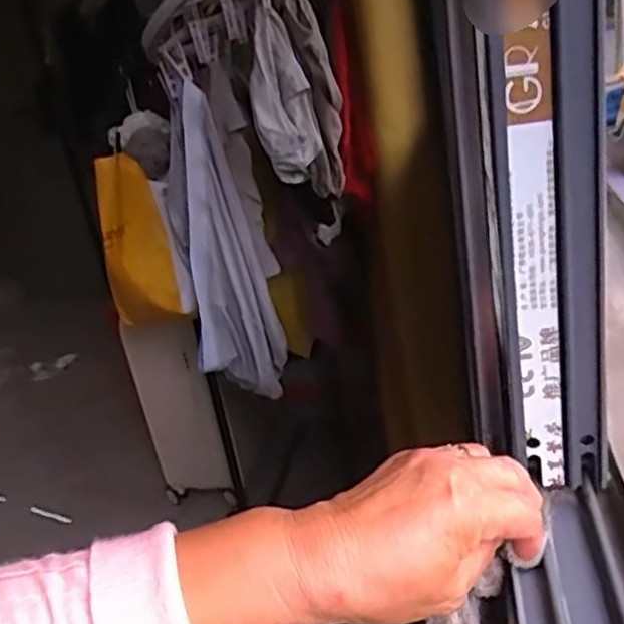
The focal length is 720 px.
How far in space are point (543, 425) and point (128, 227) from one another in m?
1.131

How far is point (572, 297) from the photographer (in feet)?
1.182

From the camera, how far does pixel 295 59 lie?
103.6 cm

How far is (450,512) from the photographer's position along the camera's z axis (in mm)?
312

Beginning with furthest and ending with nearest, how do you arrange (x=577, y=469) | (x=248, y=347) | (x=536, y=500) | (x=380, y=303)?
(x=380, y=303) > (x=248, y=347) > (x=577, y=469) > (x=536, y=500)

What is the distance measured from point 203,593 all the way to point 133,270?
3.868ft

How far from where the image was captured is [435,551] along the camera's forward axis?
1.002 ft

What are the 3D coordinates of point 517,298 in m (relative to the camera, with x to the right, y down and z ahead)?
(0.103, -0.007, 0.366)

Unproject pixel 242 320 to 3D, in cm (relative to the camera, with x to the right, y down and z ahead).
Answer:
(-11.9, 1.4, 122.9)

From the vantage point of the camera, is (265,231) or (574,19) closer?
(574,19)

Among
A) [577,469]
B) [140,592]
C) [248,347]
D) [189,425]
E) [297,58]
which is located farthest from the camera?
[189,425]

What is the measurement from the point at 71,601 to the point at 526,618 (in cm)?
20.6

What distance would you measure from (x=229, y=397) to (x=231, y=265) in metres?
0.876

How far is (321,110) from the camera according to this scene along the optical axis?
1.094m

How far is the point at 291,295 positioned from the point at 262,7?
0.513m

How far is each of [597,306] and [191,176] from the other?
869 millimetres

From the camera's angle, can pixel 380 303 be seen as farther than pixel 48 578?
Yes

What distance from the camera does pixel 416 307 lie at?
1.575 m

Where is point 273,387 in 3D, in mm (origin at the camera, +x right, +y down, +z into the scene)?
(-67, 131, 1255)

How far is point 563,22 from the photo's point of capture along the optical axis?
12.07 inches

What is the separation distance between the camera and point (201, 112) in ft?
3.795

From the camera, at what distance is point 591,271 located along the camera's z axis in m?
0.355
